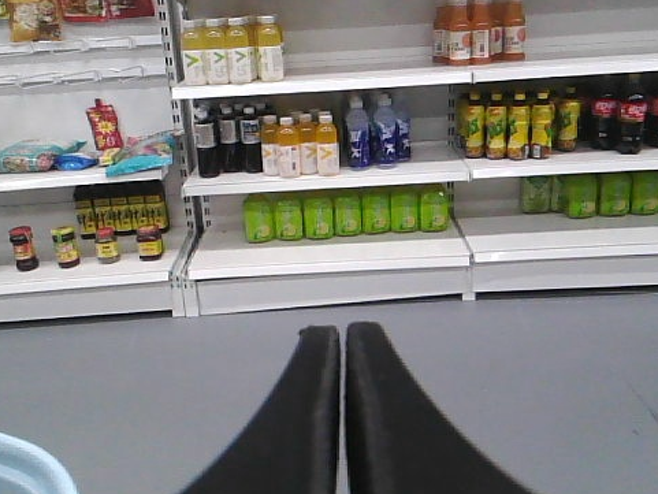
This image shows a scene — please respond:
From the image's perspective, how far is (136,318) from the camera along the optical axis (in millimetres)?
2101

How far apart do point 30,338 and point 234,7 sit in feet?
3.781

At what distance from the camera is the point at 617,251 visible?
198.6cm

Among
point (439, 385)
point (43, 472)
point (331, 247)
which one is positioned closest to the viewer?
point (43, 472)

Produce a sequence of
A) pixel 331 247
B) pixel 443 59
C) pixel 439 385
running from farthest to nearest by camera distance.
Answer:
pixel 331 247 → pixel 443 59 → pixel 439 385

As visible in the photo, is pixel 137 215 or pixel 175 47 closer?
pixel 175 47

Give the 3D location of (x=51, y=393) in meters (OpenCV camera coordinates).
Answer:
(-0.717, 0.377, 1.792)

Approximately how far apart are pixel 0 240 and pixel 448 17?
1.627m

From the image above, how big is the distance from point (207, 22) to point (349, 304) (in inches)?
35.94

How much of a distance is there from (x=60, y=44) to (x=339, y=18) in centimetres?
86.4

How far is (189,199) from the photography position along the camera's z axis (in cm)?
222.7

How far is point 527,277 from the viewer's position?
6.650 feet

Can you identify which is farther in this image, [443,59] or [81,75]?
[81,75]

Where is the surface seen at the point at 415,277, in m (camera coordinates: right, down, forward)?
(0.256, 0.090, 2.023)

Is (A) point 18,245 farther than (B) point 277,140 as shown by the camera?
Yes

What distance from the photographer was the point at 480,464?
0.085 metres

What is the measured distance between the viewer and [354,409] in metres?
0.104

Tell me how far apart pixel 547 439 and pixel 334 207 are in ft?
3.084

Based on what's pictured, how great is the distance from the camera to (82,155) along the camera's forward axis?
2048 mm

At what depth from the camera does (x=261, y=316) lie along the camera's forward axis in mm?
2030

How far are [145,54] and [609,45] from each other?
4.741 feet

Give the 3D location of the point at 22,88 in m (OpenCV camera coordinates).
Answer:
(-0.968, -0.503, 2.134)

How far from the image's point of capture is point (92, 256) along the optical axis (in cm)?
217.2
